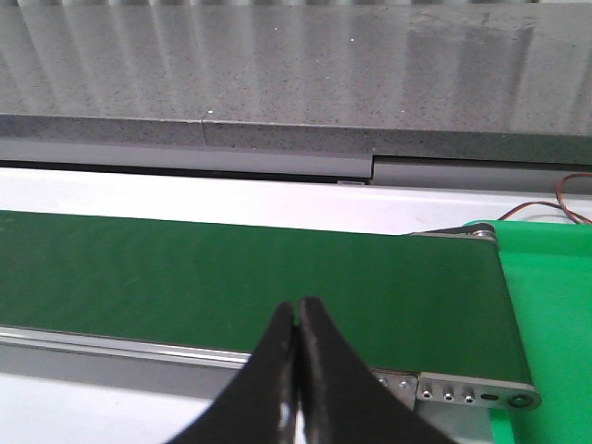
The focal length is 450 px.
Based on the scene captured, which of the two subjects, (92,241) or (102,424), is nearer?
(102,424)

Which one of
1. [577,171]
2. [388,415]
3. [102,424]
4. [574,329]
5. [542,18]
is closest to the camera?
[388,415]

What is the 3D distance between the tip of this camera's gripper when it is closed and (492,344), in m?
0.27

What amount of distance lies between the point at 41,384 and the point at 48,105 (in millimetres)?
414

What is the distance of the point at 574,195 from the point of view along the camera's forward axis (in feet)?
1.94

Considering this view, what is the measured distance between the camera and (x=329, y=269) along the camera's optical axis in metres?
0.41

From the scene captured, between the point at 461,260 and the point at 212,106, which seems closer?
the point at 461,260

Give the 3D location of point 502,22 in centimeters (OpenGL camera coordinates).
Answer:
(40.6, 36.5, -89.0)

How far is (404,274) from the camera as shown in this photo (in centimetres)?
40.2

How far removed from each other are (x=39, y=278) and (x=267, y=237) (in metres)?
0.21

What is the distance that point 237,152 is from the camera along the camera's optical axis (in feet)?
2.11

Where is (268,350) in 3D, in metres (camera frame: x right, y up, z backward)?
(-0.005, -0.026, -0.087)

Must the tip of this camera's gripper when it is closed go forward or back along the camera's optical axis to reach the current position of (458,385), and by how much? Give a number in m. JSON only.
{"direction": "forward", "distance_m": 0.202}

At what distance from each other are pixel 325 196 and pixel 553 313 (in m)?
0.30

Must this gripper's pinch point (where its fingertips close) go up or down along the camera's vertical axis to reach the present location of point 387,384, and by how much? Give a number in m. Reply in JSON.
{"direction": "down", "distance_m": 0.093}

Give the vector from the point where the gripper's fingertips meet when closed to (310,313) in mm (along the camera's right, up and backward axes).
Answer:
(1, 9, 13)

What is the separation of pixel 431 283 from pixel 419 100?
324 mm

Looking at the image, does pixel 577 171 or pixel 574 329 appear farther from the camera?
pixel 577 171

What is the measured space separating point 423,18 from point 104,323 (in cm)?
84.6

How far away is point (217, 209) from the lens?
2.001 ft

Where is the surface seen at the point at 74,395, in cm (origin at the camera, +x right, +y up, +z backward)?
(-19.2, -16.2, -40.4)

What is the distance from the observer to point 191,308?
0.38 m

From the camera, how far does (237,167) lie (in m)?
0.66

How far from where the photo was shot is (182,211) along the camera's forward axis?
1.998ft

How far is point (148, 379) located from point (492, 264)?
324 mm

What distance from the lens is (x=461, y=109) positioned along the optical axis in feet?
1.97

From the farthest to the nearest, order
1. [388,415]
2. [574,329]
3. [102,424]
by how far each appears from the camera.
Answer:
[574,329], [102,424], [388,415]
